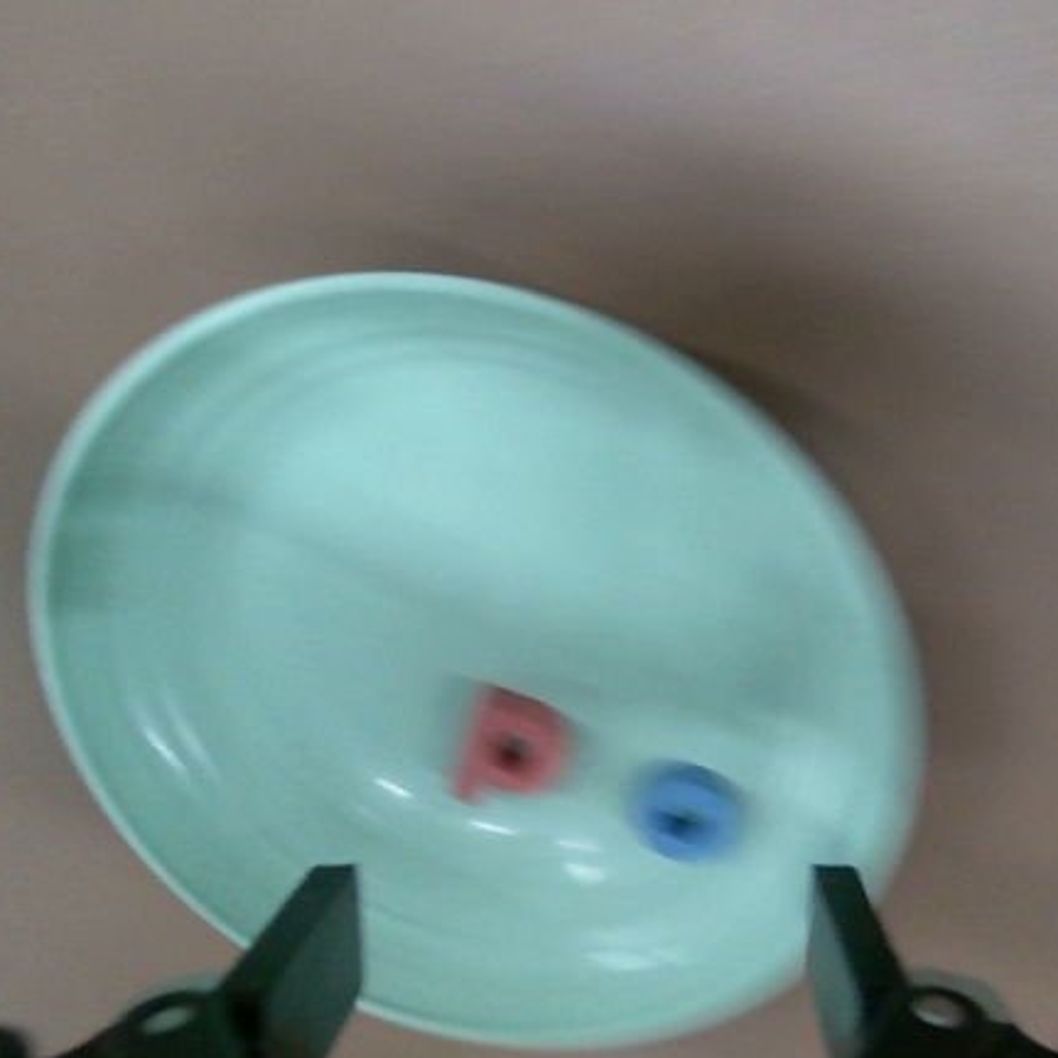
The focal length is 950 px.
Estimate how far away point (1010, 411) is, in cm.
19.0
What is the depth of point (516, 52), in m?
0.177
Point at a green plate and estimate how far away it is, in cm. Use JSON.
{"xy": [369, 499], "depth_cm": 21.3}
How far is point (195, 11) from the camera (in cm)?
18.2
